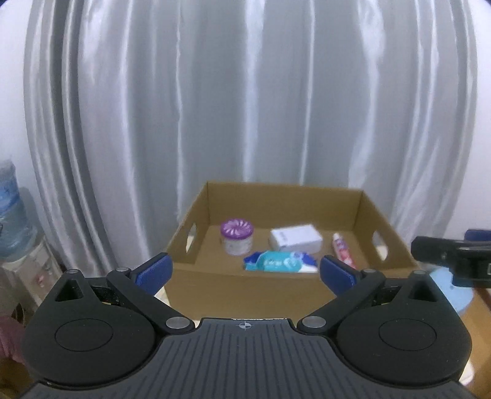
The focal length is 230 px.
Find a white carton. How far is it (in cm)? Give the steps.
Position in the image: (296, 239)
Opposite edges: (270, 236), (322, 241)
Apparent span = √((322 - 270)² + (241 - 236)²) = 52 px
True span ≈ 10.2 cm
Distance = focal length · true span / apparent span = 230 · 10.2 / 52 = 45.1 cm
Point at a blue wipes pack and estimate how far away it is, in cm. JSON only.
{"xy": [281, 261], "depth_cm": 33.4}
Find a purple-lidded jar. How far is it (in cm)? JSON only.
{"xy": [237, 236], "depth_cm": 40.1}
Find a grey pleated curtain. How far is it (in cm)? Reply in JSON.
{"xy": [245, 107], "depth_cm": 45.6}
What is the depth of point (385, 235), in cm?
34.8
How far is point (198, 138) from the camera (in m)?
0.50
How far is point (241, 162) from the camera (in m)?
0.51
